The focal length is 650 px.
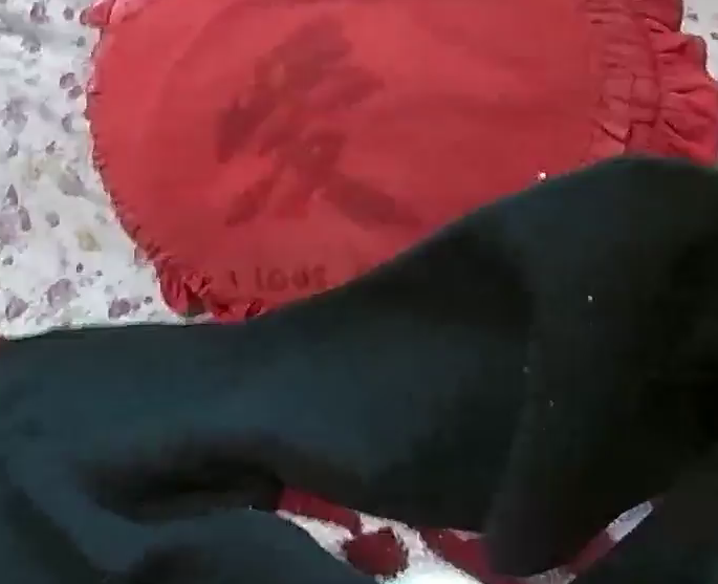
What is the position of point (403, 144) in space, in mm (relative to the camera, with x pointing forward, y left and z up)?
(358, -24, 84)

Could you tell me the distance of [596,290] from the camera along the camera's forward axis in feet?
0.521

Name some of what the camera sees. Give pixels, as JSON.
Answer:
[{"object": "pants", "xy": [241, 536]}]

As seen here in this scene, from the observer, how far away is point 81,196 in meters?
0.566

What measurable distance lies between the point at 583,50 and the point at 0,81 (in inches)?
23.93

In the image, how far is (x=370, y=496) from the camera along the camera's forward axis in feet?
0.696

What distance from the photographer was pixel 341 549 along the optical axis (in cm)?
21.2

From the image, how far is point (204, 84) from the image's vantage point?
0.385 m

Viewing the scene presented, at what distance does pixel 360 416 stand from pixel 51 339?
0.239m

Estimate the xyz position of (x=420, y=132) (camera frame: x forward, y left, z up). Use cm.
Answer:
(35.5, -3.4, 9.1)

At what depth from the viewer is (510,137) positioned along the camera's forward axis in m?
0.347

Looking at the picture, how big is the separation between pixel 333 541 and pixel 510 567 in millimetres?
67

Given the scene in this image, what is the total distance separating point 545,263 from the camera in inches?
6.66

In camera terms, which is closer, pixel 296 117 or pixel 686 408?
pixel 686 408

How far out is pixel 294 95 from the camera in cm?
36.8

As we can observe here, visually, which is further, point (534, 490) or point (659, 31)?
point (659, 31)

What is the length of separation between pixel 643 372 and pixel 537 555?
0.063 m

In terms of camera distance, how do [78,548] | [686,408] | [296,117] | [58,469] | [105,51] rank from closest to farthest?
1. [686,408]
2. [78,548]
3. [58,469]
4. [296,117]
5. [105,51]
